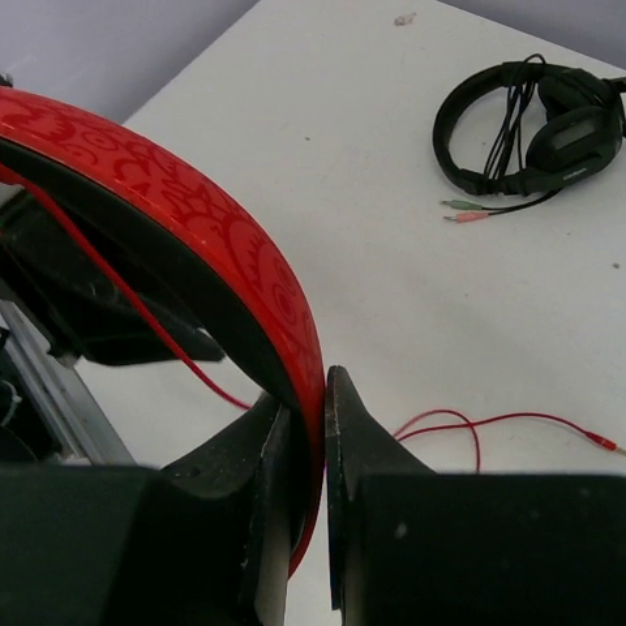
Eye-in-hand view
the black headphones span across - 0.197 m.
